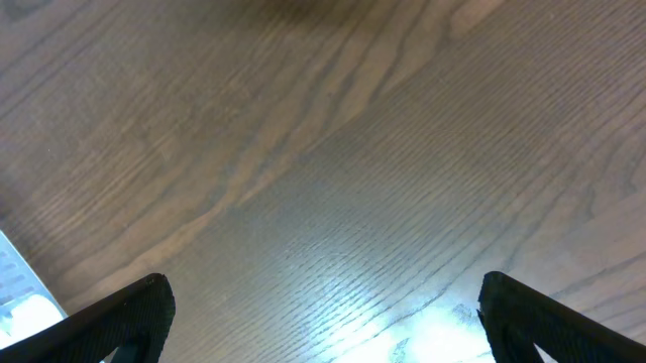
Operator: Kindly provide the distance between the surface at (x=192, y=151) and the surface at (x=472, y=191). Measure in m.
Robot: About 0.238 metres, straight-line.
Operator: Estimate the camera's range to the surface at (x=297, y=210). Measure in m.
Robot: Roughly 0.281 metres from the viewpoint.
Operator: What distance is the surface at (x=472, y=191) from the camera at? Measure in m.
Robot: 0.265 metres or so.
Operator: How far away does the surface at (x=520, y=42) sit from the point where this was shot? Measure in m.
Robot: The surface at (x=520, y=42) sits about 0.249 metres away.
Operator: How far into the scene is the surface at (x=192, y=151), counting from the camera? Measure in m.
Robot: Looks like 0.284 metres.
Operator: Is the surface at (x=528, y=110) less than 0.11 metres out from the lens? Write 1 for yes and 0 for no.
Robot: 0
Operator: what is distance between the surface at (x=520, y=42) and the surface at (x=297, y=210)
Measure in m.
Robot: About 0.220 metres apart.
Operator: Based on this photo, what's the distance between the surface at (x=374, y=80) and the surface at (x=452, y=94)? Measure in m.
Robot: ~0.062 metres
